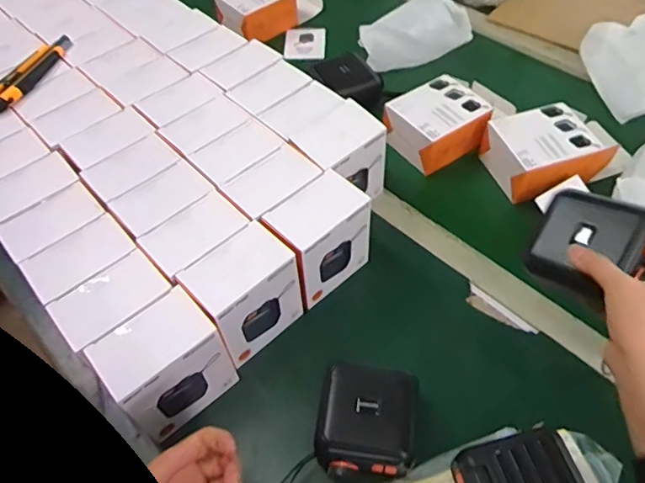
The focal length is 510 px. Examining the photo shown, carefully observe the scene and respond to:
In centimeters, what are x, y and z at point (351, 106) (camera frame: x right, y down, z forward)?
(3.4, -16.0, 60.0)

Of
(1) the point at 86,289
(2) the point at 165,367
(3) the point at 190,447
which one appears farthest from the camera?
(1) the point at 86,289

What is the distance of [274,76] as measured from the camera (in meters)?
0.661

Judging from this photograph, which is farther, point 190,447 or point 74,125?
point 74,125

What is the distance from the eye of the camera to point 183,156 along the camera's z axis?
1.894 feet

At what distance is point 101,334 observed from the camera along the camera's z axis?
442 millimetres

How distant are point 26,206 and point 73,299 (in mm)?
149

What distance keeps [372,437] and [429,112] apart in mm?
436

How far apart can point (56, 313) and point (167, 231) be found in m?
0.124

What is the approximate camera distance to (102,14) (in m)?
0.794

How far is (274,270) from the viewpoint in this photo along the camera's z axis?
0.475 metres

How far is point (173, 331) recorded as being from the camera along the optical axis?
1.445 feet

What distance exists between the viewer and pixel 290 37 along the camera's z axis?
93.6 cm

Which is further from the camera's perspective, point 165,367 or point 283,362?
point 283,362

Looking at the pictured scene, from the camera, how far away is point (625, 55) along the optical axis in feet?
2.511

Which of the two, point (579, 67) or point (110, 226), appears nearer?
point (110, 226)

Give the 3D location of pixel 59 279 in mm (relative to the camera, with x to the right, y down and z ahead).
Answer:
(-247, 36, 477)

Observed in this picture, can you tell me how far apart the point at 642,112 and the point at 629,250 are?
0.434 metres

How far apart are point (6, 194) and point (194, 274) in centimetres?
25.3

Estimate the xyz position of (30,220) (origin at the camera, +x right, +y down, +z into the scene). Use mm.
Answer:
(-305, -22, 532)

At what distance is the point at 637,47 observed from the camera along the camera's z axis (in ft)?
2.494

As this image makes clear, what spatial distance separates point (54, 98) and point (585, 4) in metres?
0.903

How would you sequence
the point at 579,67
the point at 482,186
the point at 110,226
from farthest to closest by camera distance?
the point at 579,67
the point at 482,186
the point at 110,226
